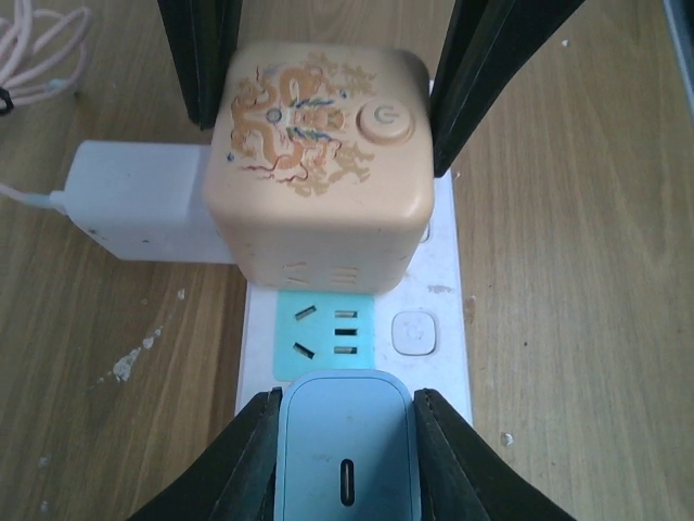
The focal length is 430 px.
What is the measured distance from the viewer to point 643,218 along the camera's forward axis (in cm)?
20.0

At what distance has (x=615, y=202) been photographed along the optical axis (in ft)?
0.664

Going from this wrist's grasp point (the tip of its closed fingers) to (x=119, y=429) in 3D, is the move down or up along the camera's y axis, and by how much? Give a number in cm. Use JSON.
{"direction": "down", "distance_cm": 2.9}

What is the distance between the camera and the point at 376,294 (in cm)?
15.0

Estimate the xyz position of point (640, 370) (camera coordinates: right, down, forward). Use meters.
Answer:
(0.122, 0.044, 0.174)

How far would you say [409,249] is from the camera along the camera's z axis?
114 millimetres

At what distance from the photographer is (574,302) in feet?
0.603

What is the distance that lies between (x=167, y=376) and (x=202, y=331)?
0.022 m

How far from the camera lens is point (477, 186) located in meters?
0.204

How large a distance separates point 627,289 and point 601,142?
78 mm

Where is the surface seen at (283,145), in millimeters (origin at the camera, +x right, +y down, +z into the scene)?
(-15, -29, 103)

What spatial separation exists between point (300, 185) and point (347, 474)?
62 millimetres

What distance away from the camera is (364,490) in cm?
7.9

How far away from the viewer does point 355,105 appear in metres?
0.108

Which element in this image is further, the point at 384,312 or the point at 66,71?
the point at 66,71

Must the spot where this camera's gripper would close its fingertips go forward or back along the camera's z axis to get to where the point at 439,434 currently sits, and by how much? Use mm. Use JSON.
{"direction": "back", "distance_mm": 23}

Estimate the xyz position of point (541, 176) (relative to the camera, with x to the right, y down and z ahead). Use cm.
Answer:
(9.6, -4.3, 20.6)

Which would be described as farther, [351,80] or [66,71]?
[66,71]

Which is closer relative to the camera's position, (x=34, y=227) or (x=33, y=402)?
(x=33, y=402)

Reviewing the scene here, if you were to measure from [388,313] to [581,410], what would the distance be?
0.091 meters

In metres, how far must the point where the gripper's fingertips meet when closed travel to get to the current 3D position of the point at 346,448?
0.014

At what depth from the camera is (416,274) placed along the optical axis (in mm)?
155

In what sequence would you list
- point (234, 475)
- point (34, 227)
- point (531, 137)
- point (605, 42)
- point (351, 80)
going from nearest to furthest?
1. point (234, 475)
2. point (351, 80)
3. point (34, 227)
4. point (531, 137)
5. point (605, 42)

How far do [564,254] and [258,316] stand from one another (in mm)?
139

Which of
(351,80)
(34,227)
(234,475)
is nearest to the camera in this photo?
(234,475)

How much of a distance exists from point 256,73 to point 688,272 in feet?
0.664

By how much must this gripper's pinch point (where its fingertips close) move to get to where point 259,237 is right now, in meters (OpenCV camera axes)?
(-0.022, -0.041, 0.011)
